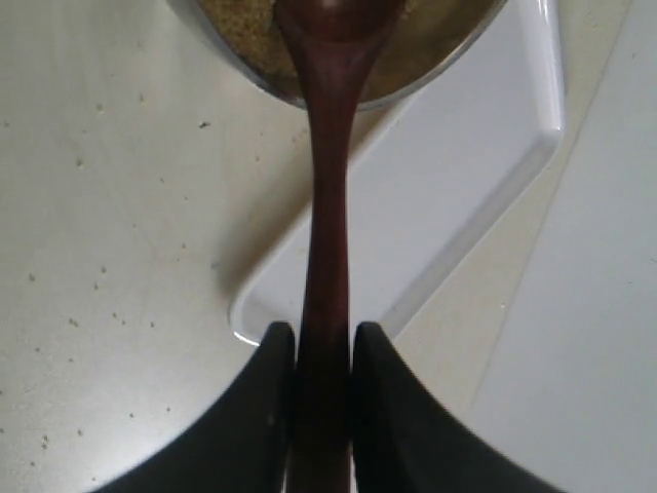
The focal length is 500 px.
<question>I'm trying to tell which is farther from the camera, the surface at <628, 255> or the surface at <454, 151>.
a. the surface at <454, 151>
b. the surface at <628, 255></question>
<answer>b. the surface at <628, 255></answer>
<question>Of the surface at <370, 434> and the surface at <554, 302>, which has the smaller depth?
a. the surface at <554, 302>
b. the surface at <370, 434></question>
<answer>b. the surface at <370, 434></answer>
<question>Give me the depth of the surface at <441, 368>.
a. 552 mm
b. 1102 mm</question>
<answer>a. 552 mm</answer>
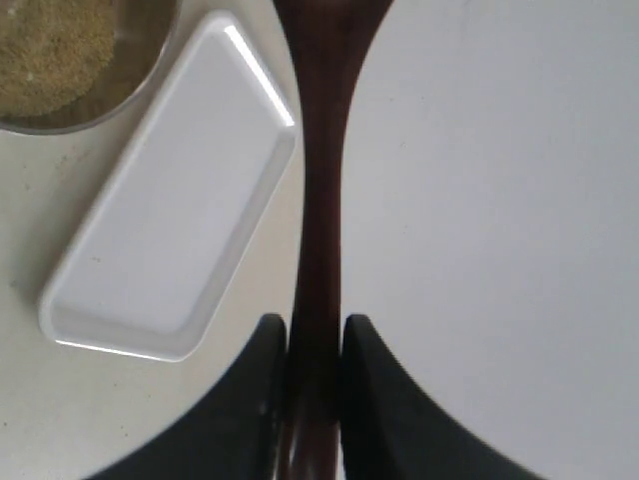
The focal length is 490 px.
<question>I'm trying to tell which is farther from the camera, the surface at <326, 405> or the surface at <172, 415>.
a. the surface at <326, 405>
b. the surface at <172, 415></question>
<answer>b. the surface at <172, 415></answer>
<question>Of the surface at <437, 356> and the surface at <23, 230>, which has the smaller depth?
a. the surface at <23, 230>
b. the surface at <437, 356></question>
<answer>a. the surface at <23, 230></answer>
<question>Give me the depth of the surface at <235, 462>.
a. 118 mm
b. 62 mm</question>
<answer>b. 62 mm</answer>
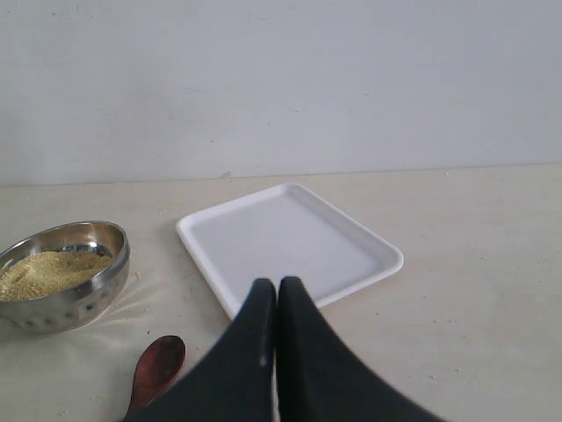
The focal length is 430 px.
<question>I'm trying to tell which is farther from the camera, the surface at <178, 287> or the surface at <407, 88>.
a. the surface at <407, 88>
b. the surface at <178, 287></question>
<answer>a. the surface at <407, 88></answer>
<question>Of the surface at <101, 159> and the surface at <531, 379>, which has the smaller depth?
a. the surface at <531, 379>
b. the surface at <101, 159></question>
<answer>a. the surface at <531, 379></answer>
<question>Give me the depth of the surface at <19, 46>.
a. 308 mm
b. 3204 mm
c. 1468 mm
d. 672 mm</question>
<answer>d. 672 mm</answer>
